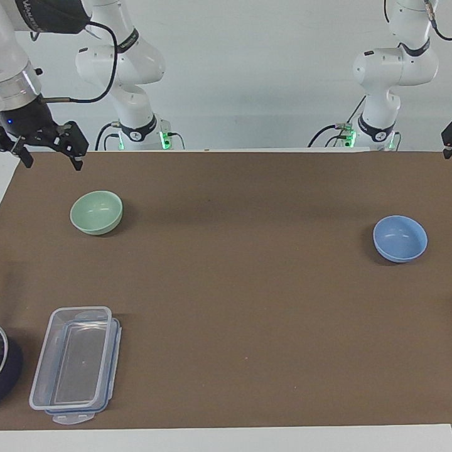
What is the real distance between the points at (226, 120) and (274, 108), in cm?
24.4
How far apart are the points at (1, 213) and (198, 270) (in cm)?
59.4
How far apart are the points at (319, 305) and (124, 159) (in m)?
0.753
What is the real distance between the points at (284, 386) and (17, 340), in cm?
61.0
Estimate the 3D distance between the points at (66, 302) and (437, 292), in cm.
91.3
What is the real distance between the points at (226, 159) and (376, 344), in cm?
70.2
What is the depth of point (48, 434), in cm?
76.7
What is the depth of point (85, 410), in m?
0.787
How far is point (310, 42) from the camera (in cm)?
160.5
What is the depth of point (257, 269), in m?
0.995
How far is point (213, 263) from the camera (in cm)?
100.4
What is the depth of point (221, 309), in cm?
93.0
